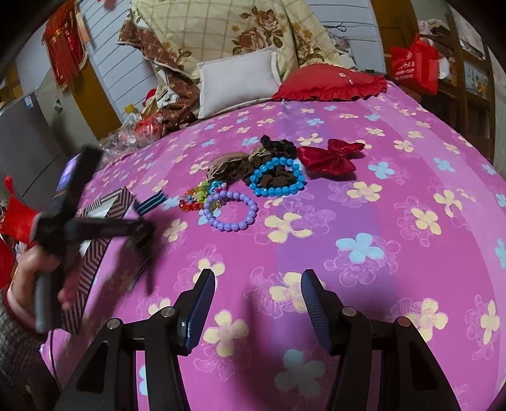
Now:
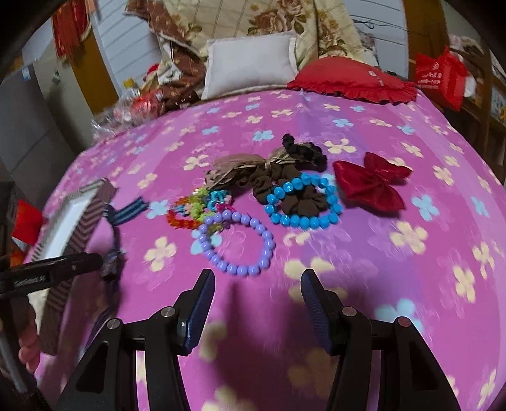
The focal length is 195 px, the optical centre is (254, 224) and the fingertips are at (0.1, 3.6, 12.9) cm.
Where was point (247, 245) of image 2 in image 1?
[238, 212]
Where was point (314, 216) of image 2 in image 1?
[285, 186]
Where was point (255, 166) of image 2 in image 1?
[241, 160]
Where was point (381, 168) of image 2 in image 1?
[339, 147]
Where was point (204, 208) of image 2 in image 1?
[207, 195]
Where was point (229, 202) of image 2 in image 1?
[225, 188]
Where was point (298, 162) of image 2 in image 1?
[273, 154]
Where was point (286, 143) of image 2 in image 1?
[263, 140]
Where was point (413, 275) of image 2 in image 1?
[369, 216]
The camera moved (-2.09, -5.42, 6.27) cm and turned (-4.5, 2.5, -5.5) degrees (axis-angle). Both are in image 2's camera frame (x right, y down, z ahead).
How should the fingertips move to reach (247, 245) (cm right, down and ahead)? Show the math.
In image 1: (238, 212)
Lens distortion: small
Corrected for the turn = (238, 212) rotated by (4.5, -2.5, 5.5) degrees = (231, 195)
Shift in y = 195 - 245 = -50 px
Pixels from centre = 195 - 224 = -29 px
Depth = (focal length × move down - pixels from centre × move ahead) / shift = (195 × (-5.42) - (-29) × 6.27) / (-50) = (-1056.9 - (-181.83)) / (-50) = -875.07 / (-50) = 17.5 cm
Right of the camera = (x - centre x) × depth / focal length = (247 - 254) × 17.5 / 195 = -0.6 cm
Down from the camera = (y - centre y) × depth / focal length = (245 - 224) × 17.5 / 195 = 1.9 cm
From the fingertips = (right, down, depth) - fingertips = (-0.6, 1.9, 17.5) - (0.1, 3.6, 12.9) = (-0.7, -1.7, 4.6) cm
Between the fingers? no
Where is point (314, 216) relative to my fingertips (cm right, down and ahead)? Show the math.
In image 1: (285, 186)
Lens distortion: small
Corrected for the turn = (285, 186) rotated by (4.5, -2.5, 5.5) degrees = (281, 173)
Shift in y = 173 - 216 = -43 px
Pixels from centre = 173 - 224 = -51 px
Depth = (focal length × move down - pixels from centre × move ahead) / shift = (195 × (-5.42) - (-51) × 6.27) / (-43) = (-1056.9 - (-319.77)) / (-43) = -737.13 / (-43) = 17.1 cm
Right of the camera ≈ 5.5 cm
Down from the camera ≈ -0.7 cm
From the fingertips = (right, down, depth) - fingertips = (5.5, -0.7, 17.1) - (0.1, 3.6, 12.9) = (5.4, -4.3, 4.2) cm
Between the fingers? no
